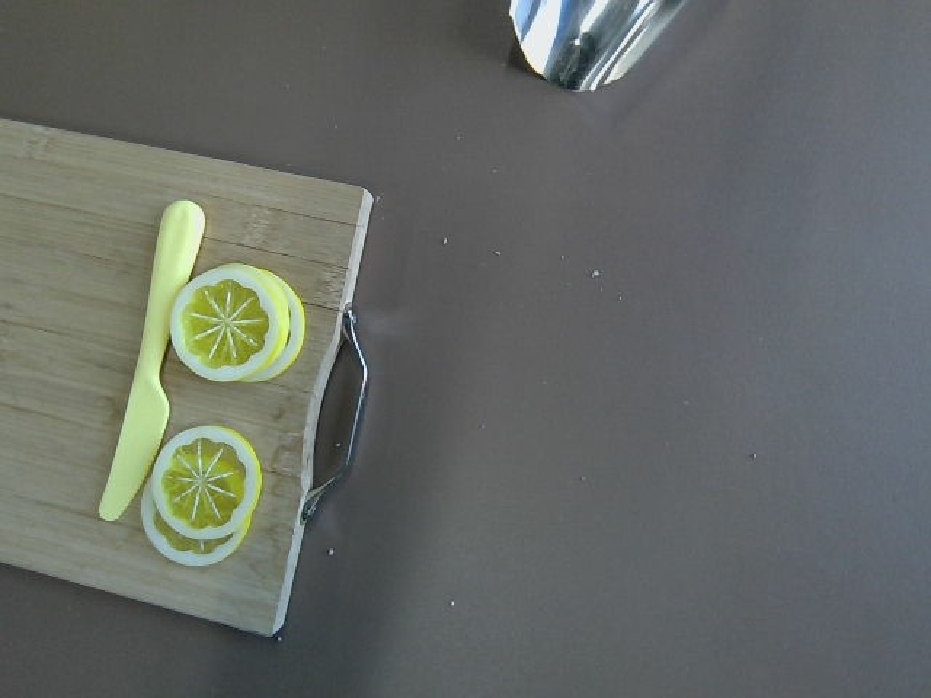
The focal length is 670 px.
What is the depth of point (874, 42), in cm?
33.7
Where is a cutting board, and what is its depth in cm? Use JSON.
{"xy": [85, 199], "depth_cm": 36.3}
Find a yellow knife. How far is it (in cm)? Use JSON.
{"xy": [182, 218], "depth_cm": 34.7}
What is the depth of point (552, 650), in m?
0.350
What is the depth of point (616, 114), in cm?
35.0
